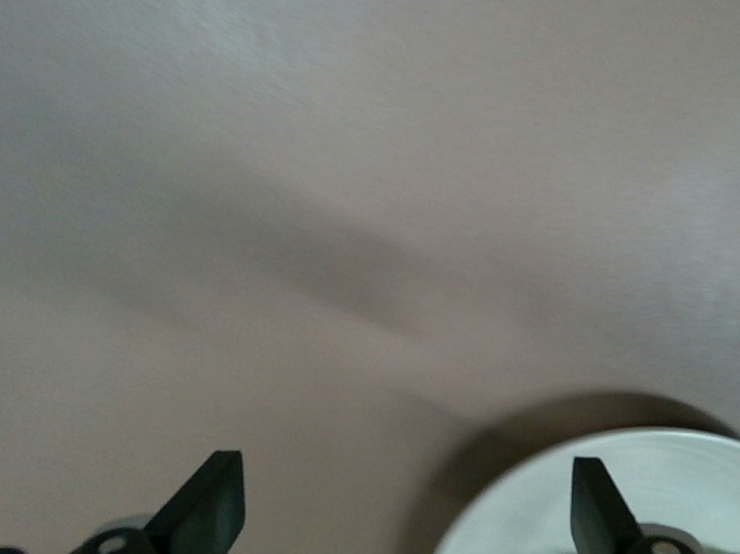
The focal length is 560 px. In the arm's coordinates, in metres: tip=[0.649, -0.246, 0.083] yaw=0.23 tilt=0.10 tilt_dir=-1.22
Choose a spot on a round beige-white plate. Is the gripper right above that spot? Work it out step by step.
Round beige-white plate: pixel (709, 485)
Going straight down, the gripper lands at: (418, 377)
Error right in the picture: about 0.129 m
Error up in the picture: about -0.050 m
Picture right, in the arm's axes = (cos(yaw), sin(yaw)) = (cos(0.23), sin(0.23)) = (0.974, 0.228)
Picture up, in the arm's axes = (-sin(yaw), cos(yaw)) = (-0.228, 0.974)
Move = error right * picture right + error up * picture up = 0.129 * (0.974, 0.228) + (-0.050) * (-0.228, 0.974) = (0.137, -0.019) m
Target = tip + move = (0.649, -0.246) + (0.137, -0.019) = (0.786, -0.265) m
Distance to move = sqrt(0.137^2 + (-0.019)^2) = 0.138 m
Lined up (within 0.02 m)? 0.138 >= 0.02, so no
